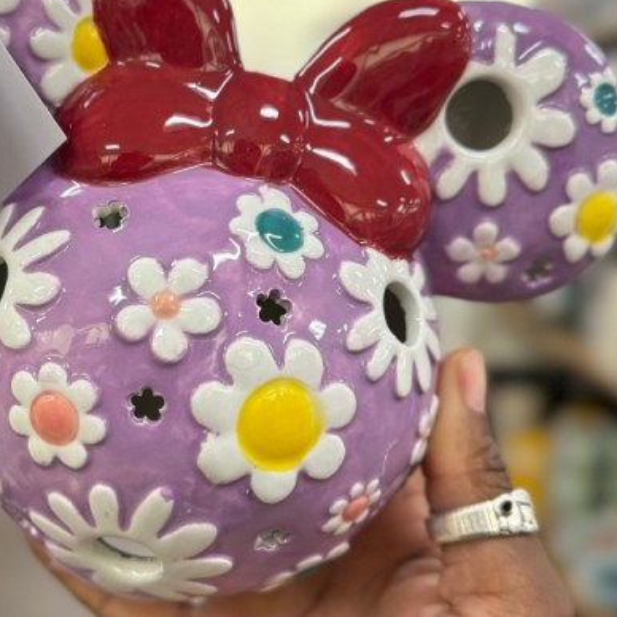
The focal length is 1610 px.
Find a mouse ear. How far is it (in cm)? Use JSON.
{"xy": [525, 161], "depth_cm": 35.3}
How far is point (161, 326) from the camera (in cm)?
31.0
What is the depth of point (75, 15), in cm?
34.5
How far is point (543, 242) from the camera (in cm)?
35.9
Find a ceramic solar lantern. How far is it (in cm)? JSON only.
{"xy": [244, 244], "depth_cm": 31.7}
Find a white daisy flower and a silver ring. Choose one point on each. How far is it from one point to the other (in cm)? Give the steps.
White daisy flower: pixel (132, 546), depth ~ 32.2 cm
Silver ring: pixel (485, 519), depth ~ 35.1 cm
Offset in the image plane ~ 7.5 cm
Depth offset = 35.1 - 32.2 = 2.9 cm
Total distance = sqrt(offset in the image plane**2 + depth offset**2) = sqrt(7.5**2 + 2.9**2) = 8.0 cm
